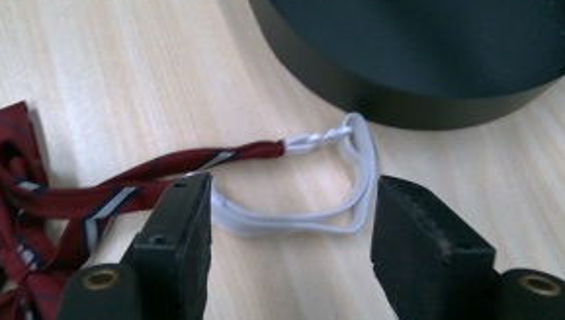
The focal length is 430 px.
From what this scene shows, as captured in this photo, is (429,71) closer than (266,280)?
No

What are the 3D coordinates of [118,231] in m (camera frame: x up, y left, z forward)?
(-0.028, 0.065, 0.162)

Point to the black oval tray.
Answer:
(347,88)

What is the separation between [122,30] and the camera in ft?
0.624

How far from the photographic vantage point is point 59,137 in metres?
0.172

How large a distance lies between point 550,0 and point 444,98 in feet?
0.312

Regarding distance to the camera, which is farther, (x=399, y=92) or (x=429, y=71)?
(x=429, y=71)

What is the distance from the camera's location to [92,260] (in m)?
0.158

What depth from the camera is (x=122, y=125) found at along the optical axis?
17.6 centimetres

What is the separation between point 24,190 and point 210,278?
7.5 cm

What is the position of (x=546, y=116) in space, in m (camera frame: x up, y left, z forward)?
(0.018, -0.111, 0.189)

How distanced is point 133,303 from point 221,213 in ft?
0.338

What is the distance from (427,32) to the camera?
19.6 cm

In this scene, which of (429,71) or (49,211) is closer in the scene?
(49,211)

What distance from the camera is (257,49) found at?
191 mm

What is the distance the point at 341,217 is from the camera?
0.170 m

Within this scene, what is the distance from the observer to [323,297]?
0.523 feet

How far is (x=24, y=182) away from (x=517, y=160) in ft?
0.639
